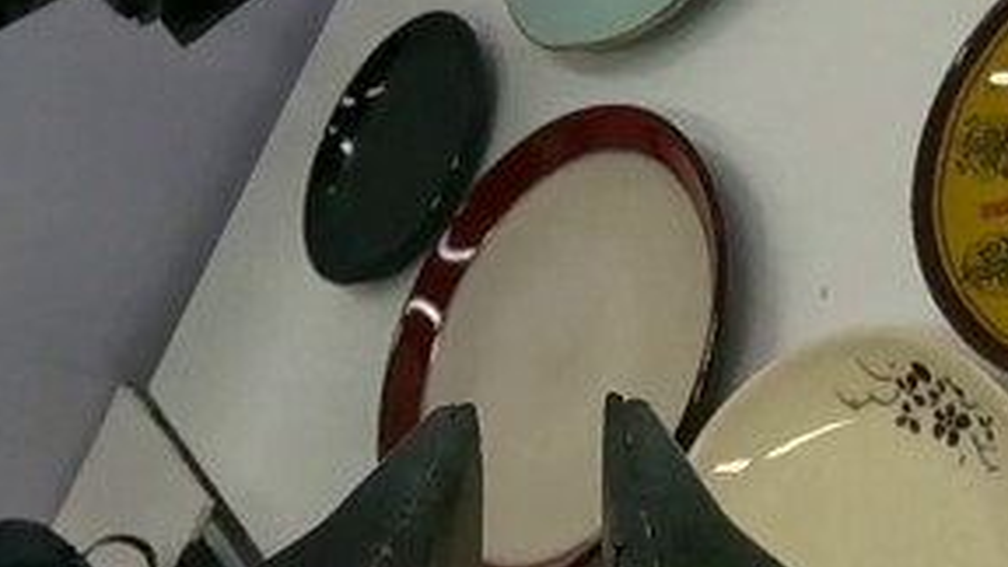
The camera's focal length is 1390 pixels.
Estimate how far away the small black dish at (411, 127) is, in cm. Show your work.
Physical size ≈ 14.8 cm
Edge pixels: (326, 279), (468, 30)
Apparent size = √((468 - 326)² + (279 - 30)²) = 287 px
Depth = focal length · physical size / apparent size = 1390 · 14.8 / 287 = 71.7 cm
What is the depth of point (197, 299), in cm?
86.3
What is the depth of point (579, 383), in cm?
54.8
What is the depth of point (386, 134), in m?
0.733
